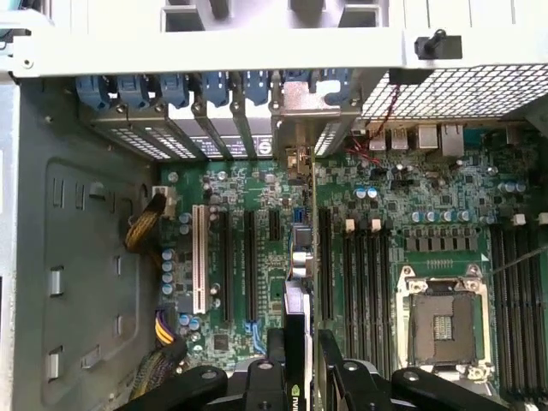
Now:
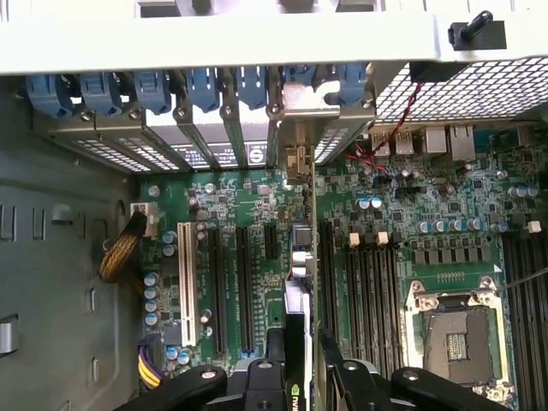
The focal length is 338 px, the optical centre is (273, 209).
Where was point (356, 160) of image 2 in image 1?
[355, 154]
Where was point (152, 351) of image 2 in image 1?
[167, 316]
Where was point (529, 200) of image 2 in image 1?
[518, 196]
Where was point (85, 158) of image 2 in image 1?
[116, 145]
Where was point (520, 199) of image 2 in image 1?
[509, 194]
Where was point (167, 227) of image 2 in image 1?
[183, 209]
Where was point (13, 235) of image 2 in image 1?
[61, 203]
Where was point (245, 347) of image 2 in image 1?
[248, 317]
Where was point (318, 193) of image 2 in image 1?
[320, 183]
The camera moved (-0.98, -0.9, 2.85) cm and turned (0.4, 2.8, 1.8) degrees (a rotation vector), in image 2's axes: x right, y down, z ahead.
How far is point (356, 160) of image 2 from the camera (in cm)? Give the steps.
Match in image 1: (355, 154)
Lens distortion: small
With the camera's turn undone = (355, 154) rotated by (-0.4, -2.8, -1.8) degrees = (336, 155)
Parallax in x = 336 − 356 = -20 px
Pixels from centre = 336 − 273 = 63 px
Depth = (focal length × move right − pixels from centre × move ahead) / parallax = (338 × (-0.98) − 63 × 2.85) / (-20) = (-331.24 − 179.55) / (-20) = -510.79 / (-20) = 25.5 cm
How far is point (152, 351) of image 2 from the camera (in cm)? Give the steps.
Match in image 1: (167, 316)
Lens distortion: small
With the camera's turn undone = (167, 316) rotated by (-0.4, -2.8, -1.8) degrees = (152, 324)
Parallax in y = 324 − 351 = -27 px
Pixels from centre = 324 − 209 = 115 px
Depth = (focal length × move down − pixels from centre × move ahead) / parallax = (338 × (-0.9) − 115 × 2.85) / (-27) = (-304.2 − 327.75) / (-27) = -631.95 / (-27) = 23.4 cm
